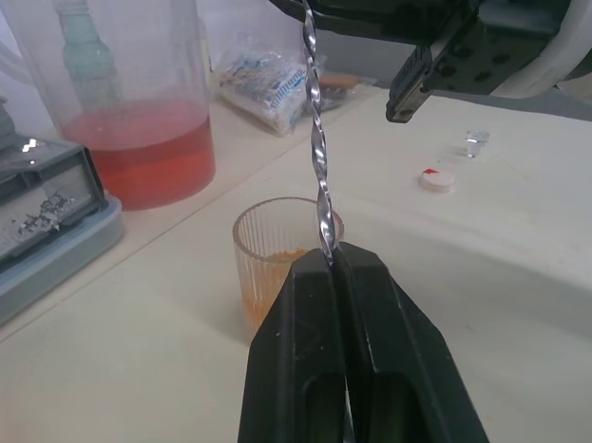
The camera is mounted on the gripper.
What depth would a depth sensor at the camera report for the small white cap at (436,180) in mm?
428 mm
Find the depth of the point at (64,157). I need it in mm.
321 mm
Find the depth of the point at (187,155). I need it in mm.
410 mm
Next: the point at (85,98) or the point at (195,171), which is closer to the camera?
the point at (85,98)
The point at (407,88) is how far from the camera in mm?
166 mm
